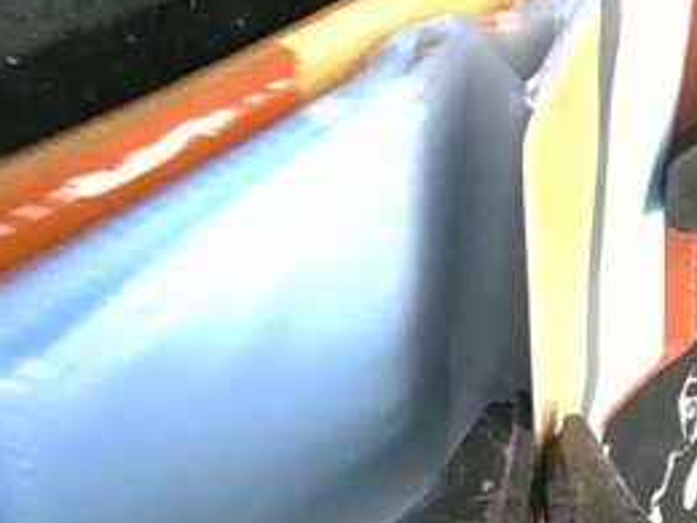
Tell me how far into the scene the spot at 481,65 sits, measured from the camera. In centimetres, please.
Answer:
Roughly 12.7 centimetres.
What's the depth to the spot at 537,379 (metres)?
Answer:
Somewhere near 0.136 metres.
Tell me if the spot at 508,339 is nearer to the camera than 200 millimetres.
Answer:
Yep.
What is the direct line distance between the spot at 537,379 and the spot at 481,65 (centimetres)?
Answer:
Best guess: 3.7 centimetres.
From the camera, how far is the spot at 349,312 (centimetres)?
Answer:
Estimated at 12.9 centimetres.
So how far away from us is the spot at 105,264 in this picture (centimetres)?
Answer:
Close to 10.9 centimetres.
